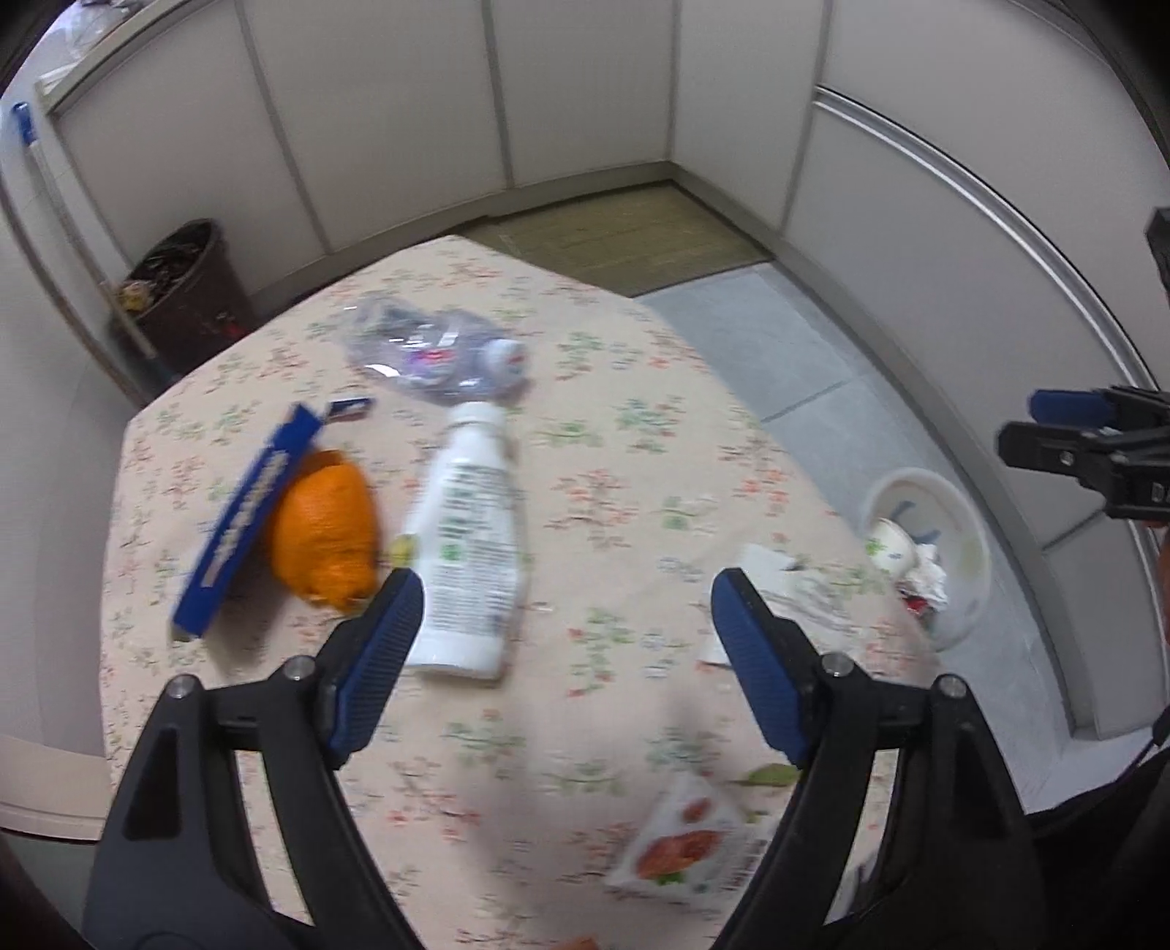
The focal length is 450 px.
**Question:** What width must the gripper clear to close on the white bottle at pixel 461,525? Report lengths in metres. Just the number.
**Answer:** 0.060

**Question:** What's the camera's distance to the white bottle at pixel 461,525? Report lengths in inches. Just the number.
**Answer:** 9.3

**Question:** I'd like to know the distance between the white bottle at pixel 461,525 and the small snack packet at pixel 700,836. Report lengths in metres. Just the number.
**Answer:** 0.209

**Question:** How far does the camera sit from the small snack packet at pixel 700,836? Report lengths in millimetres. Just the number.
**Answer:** 154

